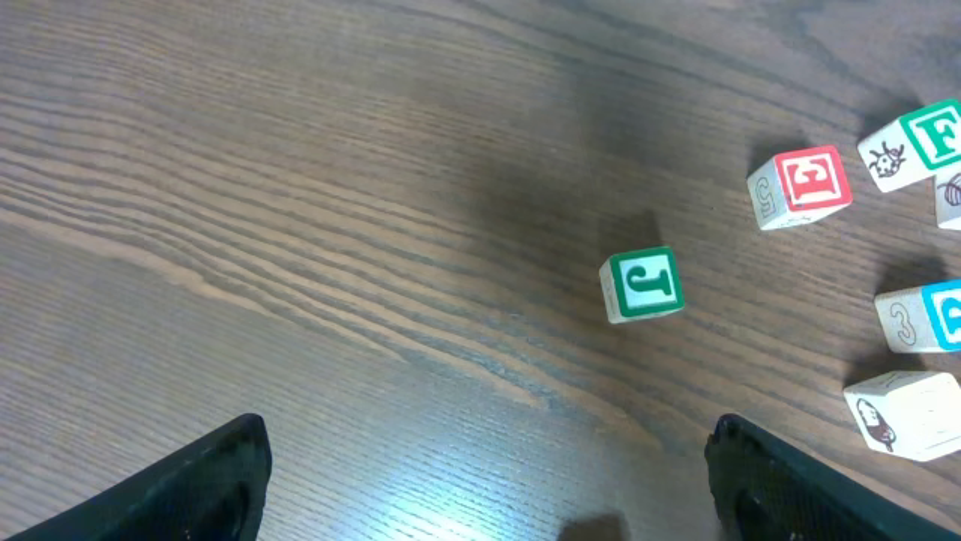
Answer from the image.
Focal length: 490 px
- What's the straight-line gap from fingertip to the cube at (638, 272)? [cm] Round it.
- I'd put it at 15 cm.
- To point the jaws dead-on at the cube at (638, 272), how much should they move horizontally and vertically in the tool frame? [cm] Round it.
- You'd move 7 cm right and 3 cm down.
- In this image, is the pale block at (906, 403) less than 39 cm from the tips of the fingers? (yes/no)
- Yes
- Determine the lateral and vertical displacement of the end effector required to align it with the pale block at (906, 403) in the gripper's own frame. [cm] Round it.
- Go 18 cm right and 7 cm down.
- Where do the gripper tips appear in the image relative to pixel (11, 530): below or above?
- The gripper tips appear above pixel (11, 530) in the image.
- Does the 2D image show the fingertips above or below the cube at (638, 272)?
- In the 2D image, the fingertips are below the cube at (638, 272).
